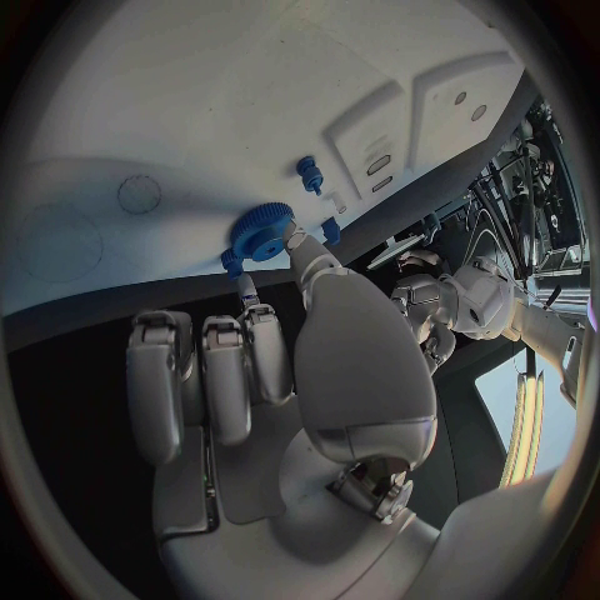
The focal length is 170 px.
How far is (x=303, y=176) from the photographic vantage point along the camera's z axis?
98 millimetres

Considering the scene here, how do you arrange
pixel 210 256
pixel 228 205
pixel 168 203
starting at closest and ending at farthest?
pixel 168 203, pixel 228 205, pixel 210 256

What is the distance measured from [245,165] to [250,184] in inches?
0.59

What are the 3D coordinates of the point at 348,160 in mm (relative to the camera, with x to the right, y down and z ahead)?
(37, -78, 100)

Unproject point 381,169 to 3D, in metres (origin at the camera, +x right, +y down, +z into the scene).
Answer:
(0.077, -0.093, 0.121)

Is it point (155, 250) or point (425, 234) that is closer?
point (155, 250)

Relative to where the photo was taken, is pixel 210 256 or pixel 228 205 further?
pixel 210 256

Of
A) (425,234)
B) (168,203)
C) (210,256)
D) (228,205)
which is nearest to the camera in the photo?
(168,203)

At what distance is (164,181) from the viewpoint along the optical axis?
0.197 ft

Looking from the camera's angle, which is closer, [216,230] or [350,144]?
[350,144]

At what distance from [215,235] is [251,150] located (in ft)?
0.225

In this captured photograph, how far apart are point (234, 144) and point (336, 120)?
59 millimetres

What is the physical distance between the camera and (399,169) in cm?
13.0

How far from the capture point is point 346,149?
89 mm

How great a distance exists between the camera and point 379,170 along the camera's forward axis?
0.399ft

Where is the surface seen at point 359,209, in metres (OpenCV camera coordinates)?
(0.085, -0.097, 0.203)

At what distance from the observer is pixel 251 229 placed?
0.122 meters

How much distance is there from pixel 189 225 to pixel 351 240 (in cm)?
31.7

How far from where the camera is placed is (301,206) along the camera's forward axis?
0.482 ft

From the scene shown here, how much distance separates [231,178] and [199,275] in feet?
0.389

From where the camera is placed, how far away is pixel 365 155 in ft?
0.327

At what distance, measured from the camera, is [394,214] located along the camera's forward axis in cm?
29.3

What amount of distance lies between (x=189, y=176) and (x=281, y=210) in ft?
0.235
